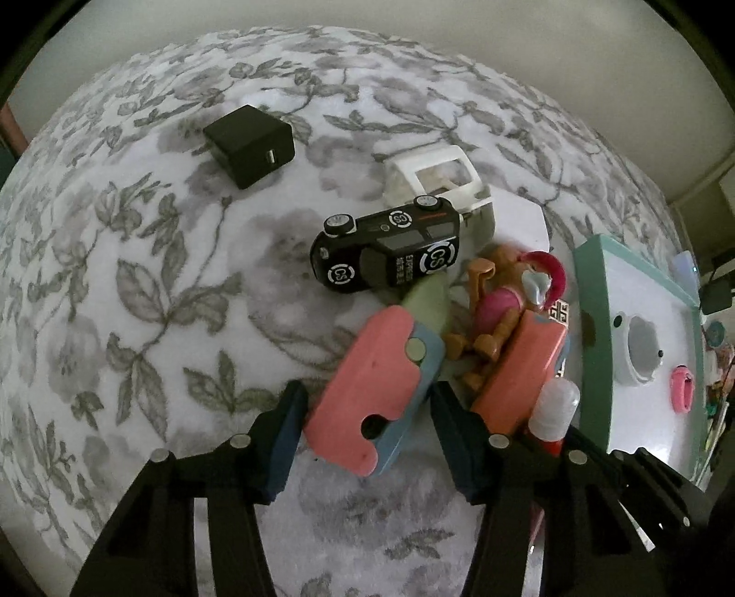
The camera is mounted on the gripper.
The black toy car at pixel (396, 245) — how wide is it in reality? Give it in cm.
It's about 3.4 cm across.
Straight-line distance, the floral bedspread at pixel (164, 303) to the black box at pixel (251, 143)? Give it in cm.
Around 9.8 cm.
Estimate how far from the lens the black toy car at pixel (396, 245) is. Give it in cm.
I'd say 11.3 cm.
